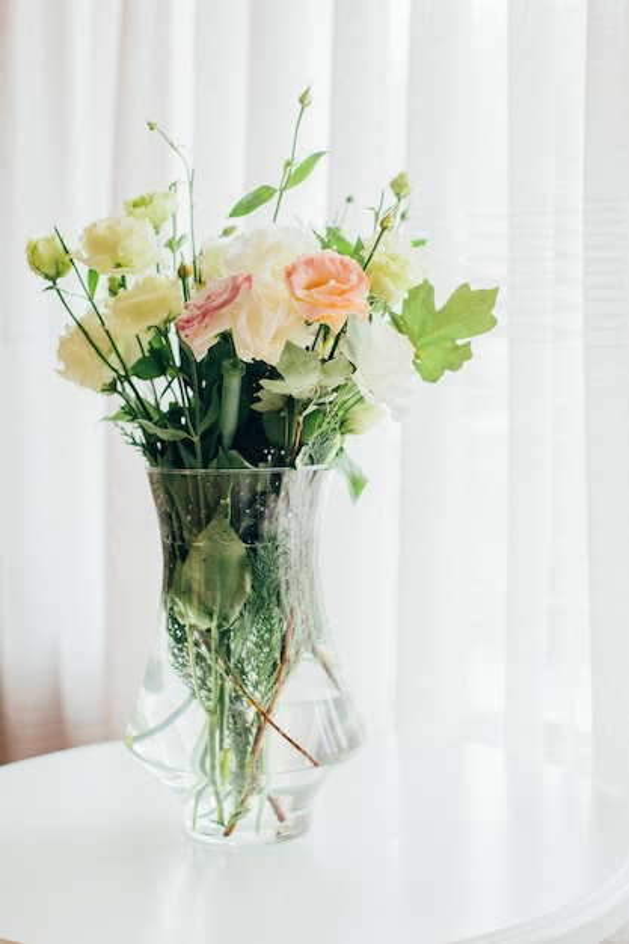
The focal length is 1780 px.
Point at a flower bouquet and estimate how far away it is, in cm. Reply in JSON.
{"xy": [251, 459], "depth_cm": 125.4}
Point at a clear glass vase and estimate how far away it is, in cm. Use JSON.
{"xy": [243, 653], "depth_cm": 123.9}
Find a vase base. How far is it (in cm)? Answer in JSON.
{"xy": [249, 831], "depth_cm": 127.0}
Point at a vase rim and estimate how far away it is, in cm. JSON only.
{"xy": [237, 471], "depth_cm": 122.3}
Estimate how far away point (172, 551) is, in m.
1.261
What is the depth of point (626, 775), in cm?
153.9
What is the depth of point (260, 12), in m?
1.668
